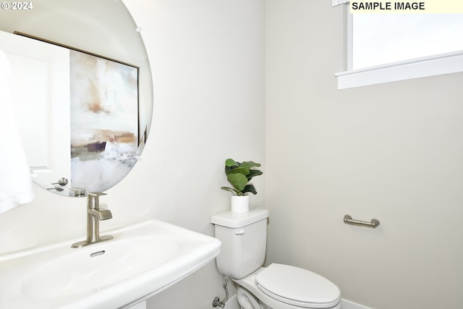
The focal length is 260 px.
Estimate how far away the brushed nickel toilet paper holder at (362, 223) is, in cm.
155.2
